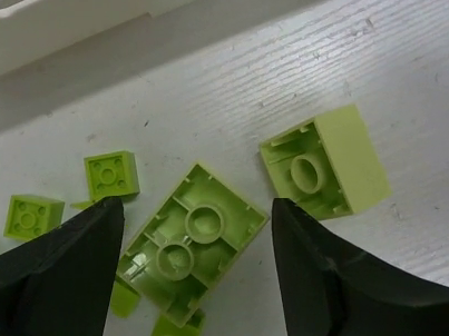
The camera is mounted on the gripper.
Left/right direction to push the lime-green lego brick at (322,164) to the green brick at (35,215): left.
The answer for where the lime-green lego brick at (322,164) is vertically in the image relative to the green brick at (35,215) is up.
